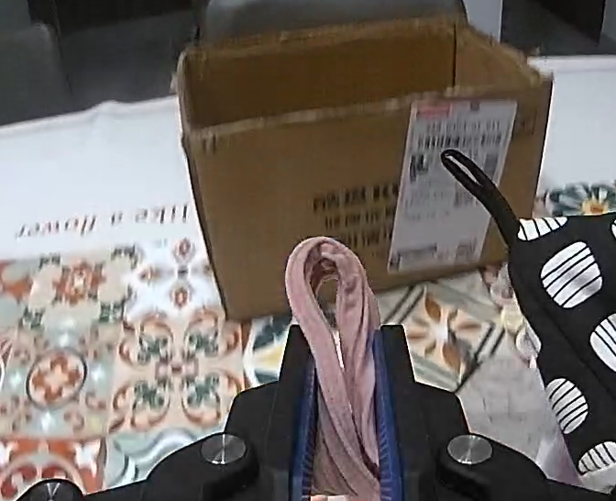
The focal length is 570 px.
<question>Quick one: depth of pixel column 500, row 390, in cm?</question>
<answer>About 31.9 cm.</answer>
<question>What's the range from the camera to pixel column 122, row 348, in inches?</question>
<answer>About 15.1 in.</answer>
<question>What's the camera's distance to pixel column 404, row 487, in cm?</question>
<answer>About 7.5 cm.</answer>
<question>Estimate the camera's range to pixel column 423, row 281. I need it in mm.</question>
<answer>About 406 mm.</answer>
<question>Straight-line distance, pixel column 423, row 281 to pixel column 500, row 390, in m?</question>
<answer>About 0.111 m.</answer>
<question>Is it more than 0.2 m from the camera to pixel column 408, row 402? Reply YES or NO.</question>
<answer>NO.</answer>
